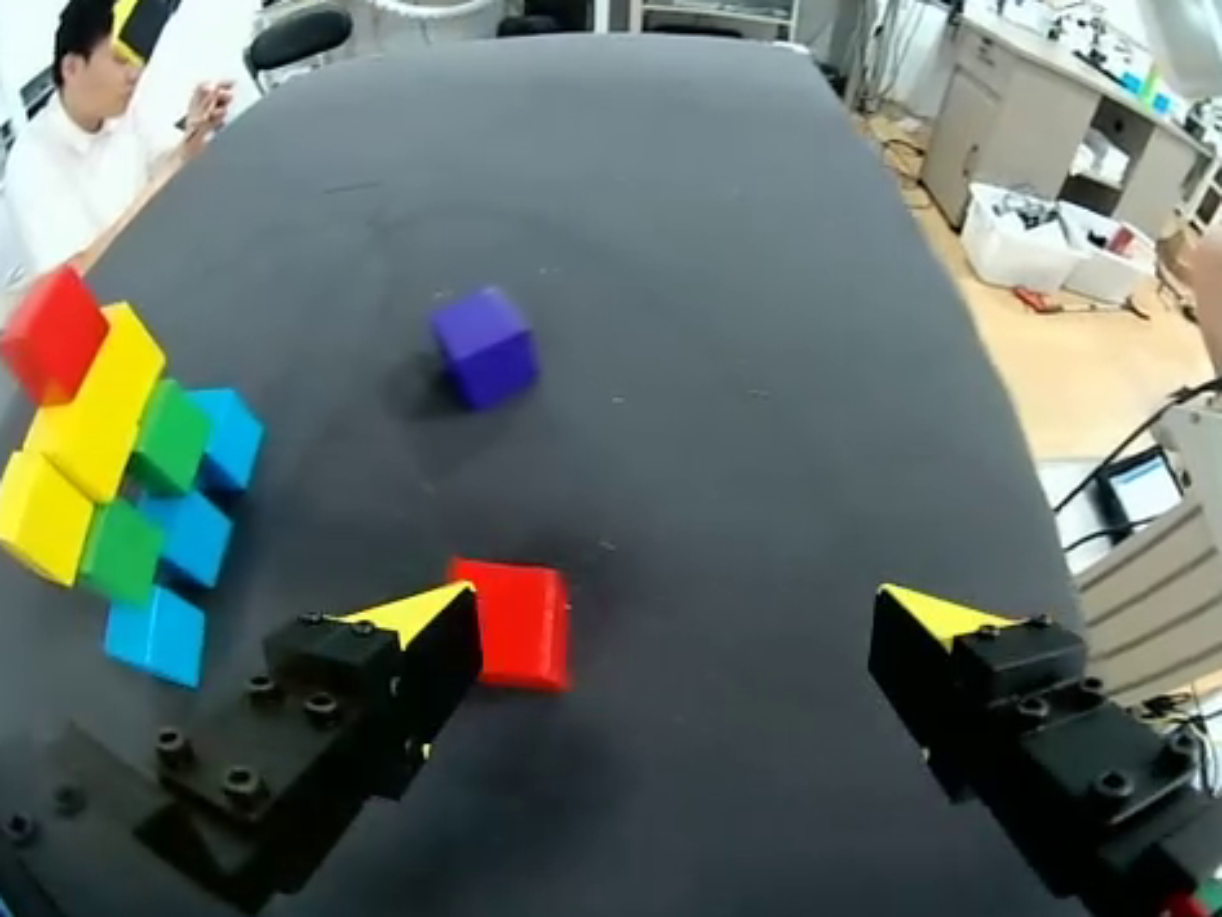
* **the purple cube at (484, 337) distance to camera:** 7 inches
